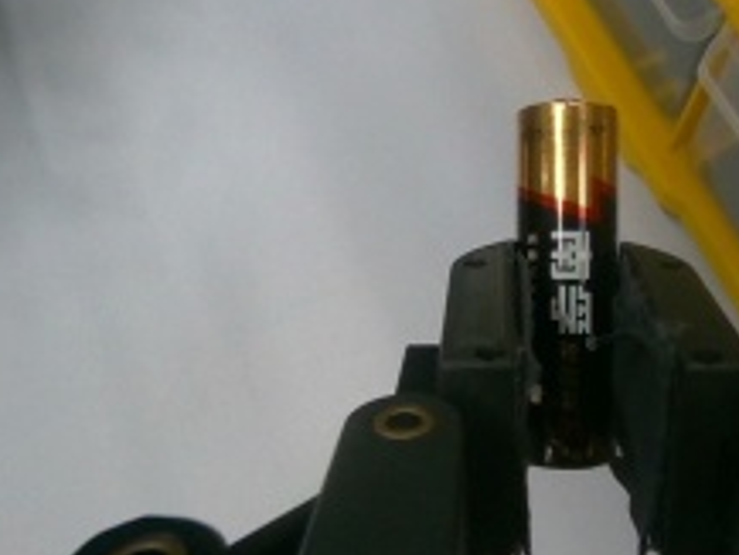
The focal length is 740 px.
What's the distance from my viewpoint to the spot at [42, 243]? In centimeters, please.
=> 33.7 centimeters
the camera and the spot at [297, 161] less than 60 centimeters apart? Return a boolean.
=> True
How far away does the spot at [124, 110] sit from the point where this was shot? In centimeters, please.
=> 35.3 centimeters
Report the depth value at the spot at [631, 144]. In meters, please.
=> 0.290 meters
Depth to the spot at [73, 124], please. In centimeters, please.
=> 35.4 centimeters
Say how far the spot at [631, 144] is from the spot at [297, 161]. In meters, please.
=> 0.143 meters
